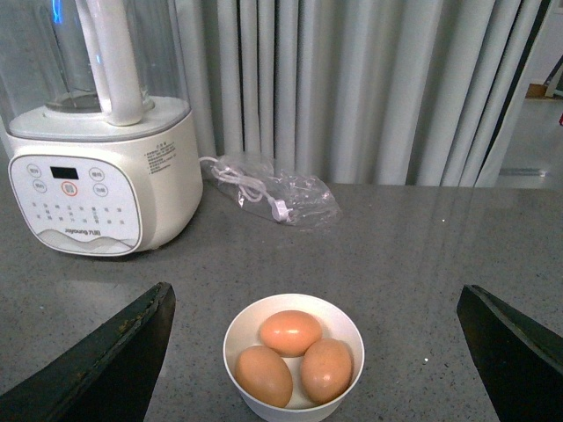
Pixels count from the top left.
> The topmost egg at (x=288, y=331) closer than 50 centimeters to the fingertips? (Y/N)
Y
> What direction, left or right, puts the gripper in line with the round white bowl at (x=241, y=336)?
For alignment with the round white bowl at (x=241, y=336), the direction of travel is left.
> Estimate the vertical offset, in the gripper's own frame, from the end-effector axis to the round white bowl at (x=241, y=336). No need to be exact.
The up/down move of the end effector in its own frame that lines it up with the round white bowl at (x=241, y=336) is 0.18 meters down.
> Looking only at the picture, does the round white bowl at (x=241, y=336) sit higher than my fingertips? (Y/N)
N.
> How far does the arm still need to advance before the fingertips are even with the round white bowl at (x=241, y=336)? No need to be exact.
The along-axis distance from the fingertips to the round white bowl at (x=241, y=336) works out to 0.14 meters.
